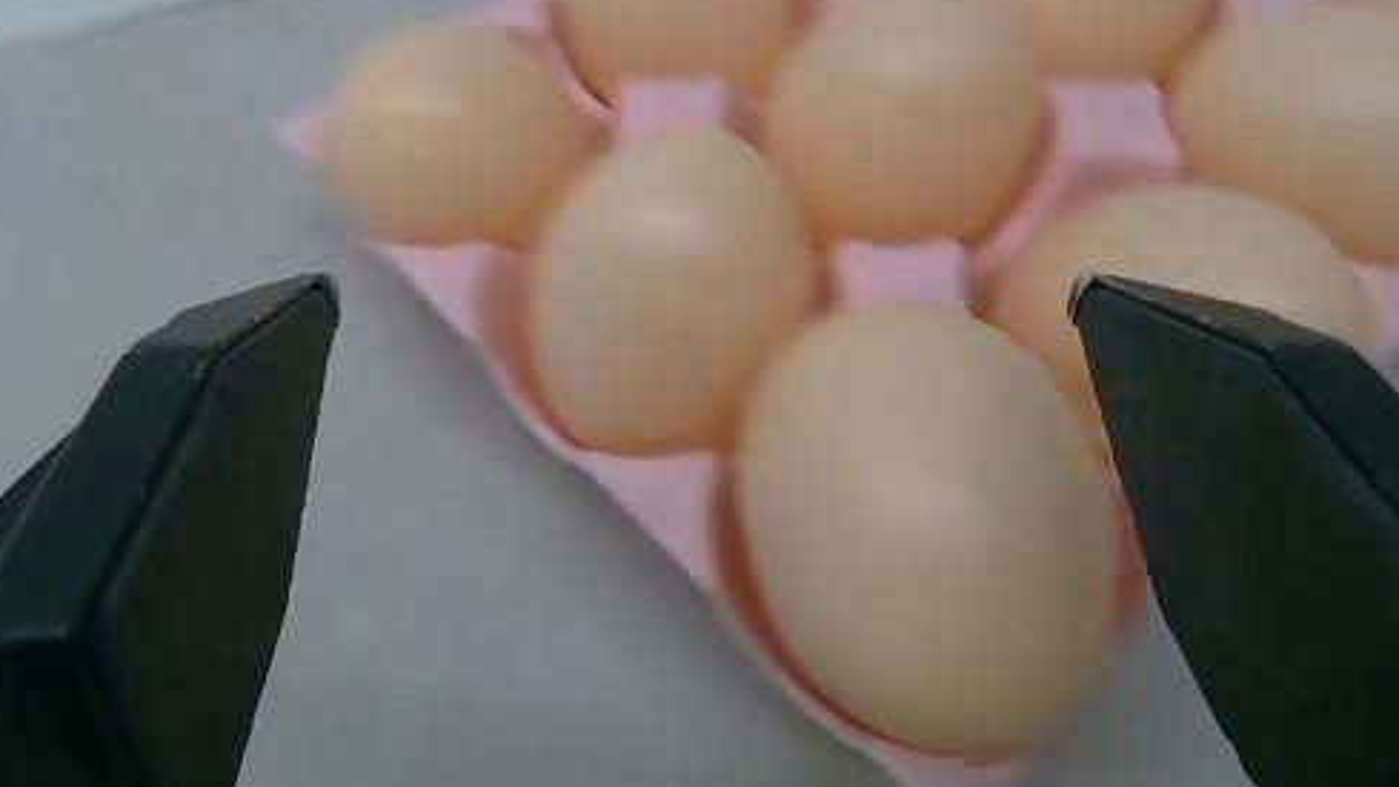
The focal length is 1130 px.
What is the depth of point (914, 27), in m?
0.160
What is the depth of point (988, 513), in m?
0.113
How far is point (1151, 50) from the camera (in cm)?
17.4
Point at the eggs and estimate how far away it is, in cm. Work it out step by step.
Position in the image: (925, 522)
Opposite edges: (824, 319), (1035, 742)
Apparent size = √((1035 − 824)² + (742 − 319)²) = 473 px
Real size ≈ 5.1 cm
Depth = focal length × real size ÷ apparent size = 1130 × 5.1 ÷ 473 = 12.2 cm
